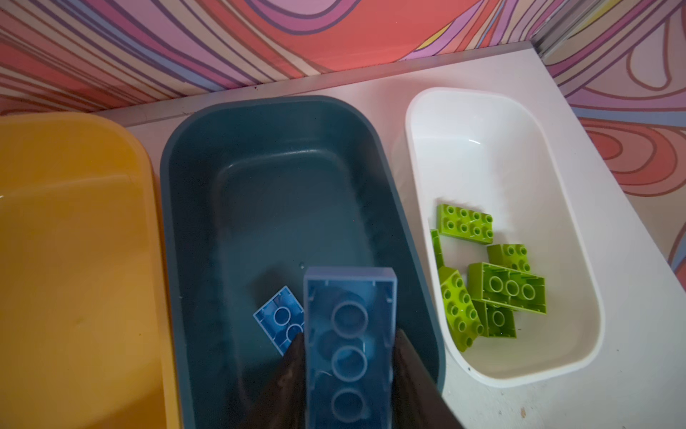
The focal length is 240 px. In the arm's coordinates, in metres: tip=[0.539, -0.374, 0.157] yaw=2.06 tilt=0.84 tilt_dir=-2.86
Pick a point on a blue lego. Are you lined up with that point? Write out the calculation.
Blue lego: pixel (279, 316)
Going straight down, the gripper lands at: (343, 349)
Gap right in the picture ≈ -0.026 m
Gap up in the picture ≈ 0.008 m
Picture right, in the arm's axes = (cos(yaw), sin(yaw)) = (cos(2.06), sin(2.06)) = (-0.470, 0.883)
Picture up, in the arm's axes = (-sin(yaw), cos(yaw)) = (-0.883, -0.470)
Move = gap right × picture right + gap up × picture up = -0.026 × (-0.470, 0.883) + 0.008 × (-0.883, -0.470) = (0.005, -0.027) m
New position = tip + move = (0.539, -0.374) + (0.005, -0.027) = (0.544, -0.401) m
Length of the move = √(0.005² + (-0.027)²) = 0.027 m
Lined up (within 0.02 m)? 0.027 ≥ 0.02, so no
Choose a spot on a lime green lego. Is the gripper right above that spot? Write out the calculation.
Lime green lego: pixel (463, 224)
Going straight down, the gripper lands at: (343, 349)
Gap right in the picture ≈ 0.158 m
Gap up in the picture ≈ 0.090 m
Picture right, in the arm's axes = (cos(yaw), sin(yaw)) = (cos(2.06), sin(2.06)) = (-0.470, 0.883)
Picture up, in the arm's axes = (-sin(yaw), cos(yaw)) = (-0.883, -0.470)
Move = gap right × picture right + gap up × picture up = 0.158 × (-0.470, 0.883) + 0.090 × (-0.883, -0.470) = (-0.154, 0.097) m
New position = tip + move = (0.539, -0.374) + (-0.154, 0.097) = (0.385, -0.277) m
Length of the move = √((-0.154)² + 0.097²) = 0.182 m
Lined up (within 0.02 m)? 0.182 ≥ 0.02, so no
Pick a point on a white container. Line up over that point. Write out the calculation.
White container: pixel (482, 164)
Going straight down, the gripper lands at: (343, 349)
Gap right in the picture ≈ 0.209 m
Gap up in the picture ≈ 0.170 m
Picture right, in the arm's axes = (cos(yaw), sin(yaw)) = (cos(2.06), sin(2.06)) = (-0.470, 0.883)
Picture up, in the arm's axes = (-sin(yaw), cos(yaw)) = (-0.883, -0.470)
Move = gap right × picture right + gap up × picture up = 0.209 × (-0.470, 0.883) + 0.170 × (-0.883, -0.470) = (-0.248, 0.105) m
New position = tip + move = (0.539, -0.374) + (-0.248, 0.105) = (0.291, -0.269) m
Length of the move = √((-0.248)² + 0.105²) = 0.269 m
Already lined up (within 0.02 m)? 0.269 ≥ 0.02, so no
